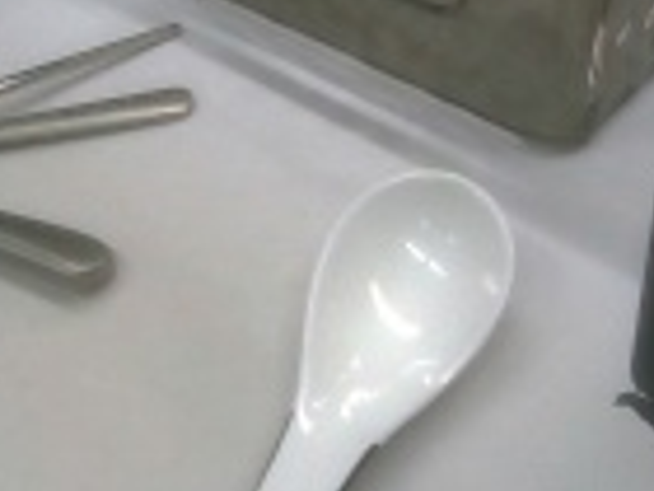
What is the depth value of the surface at column 343, row 423? A rough figure will do. Spell it out.
two hundred ten millimetres
Where along the depth axis is the surface at column 492, row 353, counting from the camera? A rough figure will do. Spell it out.
two hundred thirty-three millimetres
I'd like the distance from the camera to the surface at column 604, row 306. A rough figure will do. Spell it out.
two hundred forty-one millimetres
What's the z-distance of the surface at column 455, row 166 from the camera? A rough figure will do. Spell it out.
two hundred seventy-five millimetres
Please compute the straight-line distance between the surface at column 343, row 423 and the surface at column 254, row 348. A rough figure will do. Spell it out.
thirty-four millimetres
